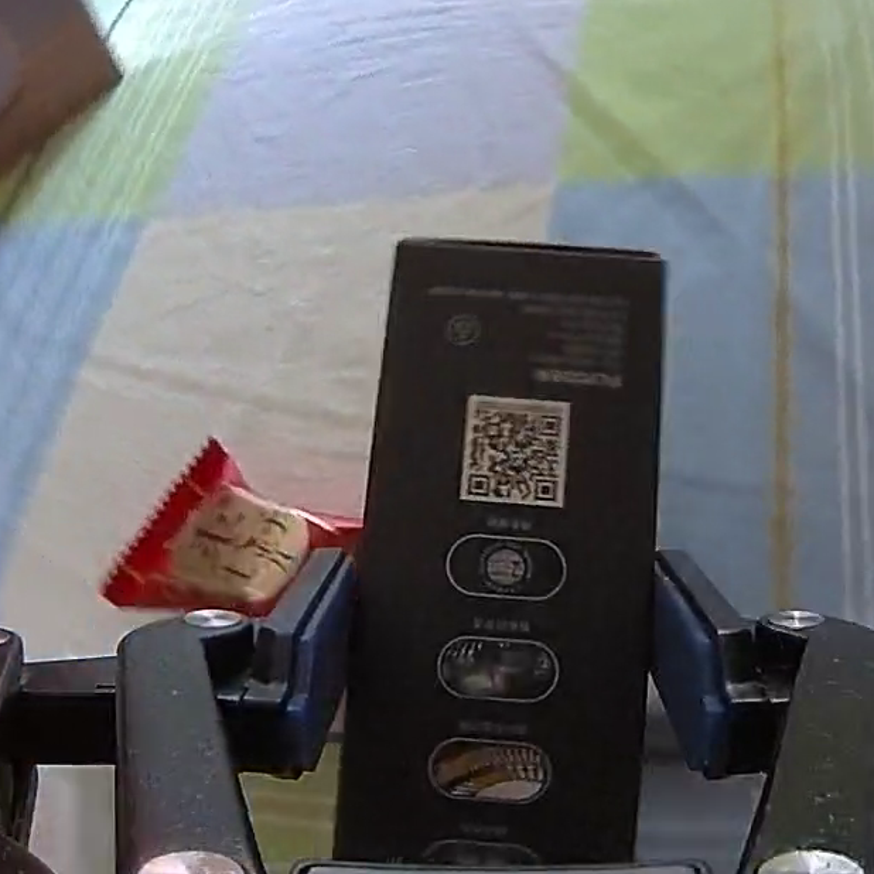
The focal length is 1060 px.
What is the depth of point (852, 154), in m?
0.318
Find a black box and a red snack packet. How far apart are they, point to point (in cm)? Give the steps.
Black box: at (514, 467), depth: about 13.2 cm
Red snack packet: at (215, 543), depth: about 25.0 cm
Offset across the image: about 8.0 cm
Depth offset = 25.0 - 13.2 = 11.8 cm
Total distance = sqrt(offset across the image^2 + depth offset^2) = sqrt(8.0^2 + 11.8^2) = 14.3 cm
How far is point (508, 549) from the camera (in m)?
0.127
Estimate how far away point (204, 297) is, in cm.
33.6
